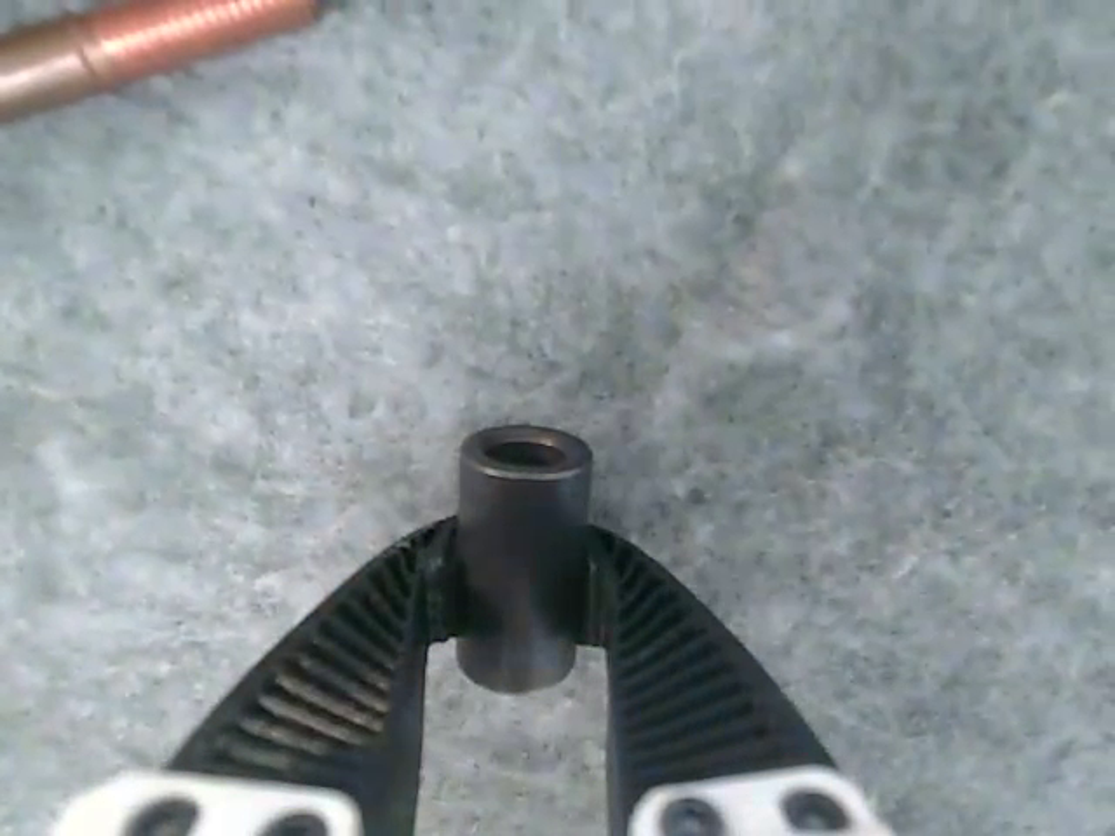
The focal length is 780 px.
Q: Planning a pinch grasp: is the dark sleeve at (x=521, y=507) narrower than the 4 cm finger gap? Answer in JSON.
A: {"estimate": true}
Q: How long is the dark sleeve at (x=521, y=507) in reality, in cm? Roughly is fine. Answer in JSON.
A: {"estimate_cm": 4}
